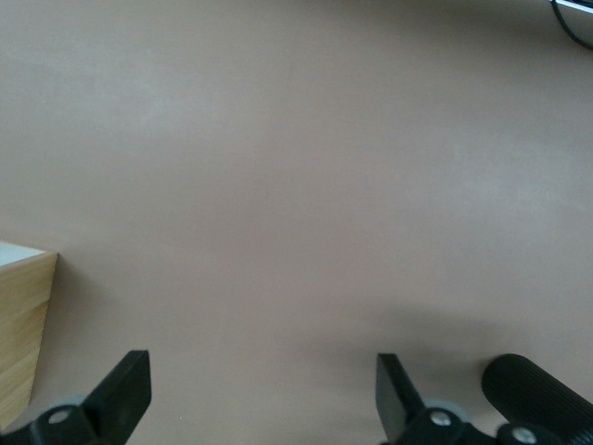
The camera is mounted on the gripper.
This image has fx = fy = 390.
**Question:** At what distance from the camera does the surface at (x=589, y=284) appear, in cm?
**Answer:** About 61.7 centimeters

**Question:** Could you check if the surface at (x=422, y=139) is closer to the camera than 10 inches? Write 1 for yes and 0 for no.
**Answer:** 0

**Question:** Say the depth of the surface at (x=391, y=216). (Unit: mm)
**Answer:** About 591 millimeters

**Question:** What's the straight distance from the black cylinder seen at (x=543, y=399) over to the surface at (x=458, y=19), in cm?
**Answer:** About 54.0 centimeters

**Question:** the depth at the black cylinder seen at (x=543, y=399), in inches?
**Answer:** About 19.8 inches

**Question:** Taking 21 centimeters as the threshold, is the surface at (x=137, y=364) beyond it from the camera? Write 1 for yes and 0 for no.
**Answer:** 0

